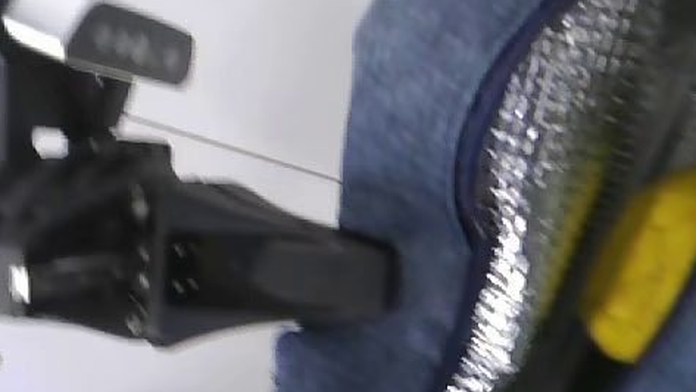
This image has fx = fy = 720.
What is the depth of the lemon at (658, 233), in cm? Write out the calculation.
Real size ~ 5.8 cm
Opposite edges: (600, 351), (691, 169)
Size in pixels = sqrt((691 - 600)**2 + (351 - 169)**2) = 203 px
Distance = focal length * real size / size in pixels = 720 * 5.8 / 203 = 20.6 cm
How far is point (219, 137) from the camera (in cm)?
79.1
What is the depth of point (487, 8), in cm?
15.4
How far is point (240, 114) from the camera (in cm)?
78.5
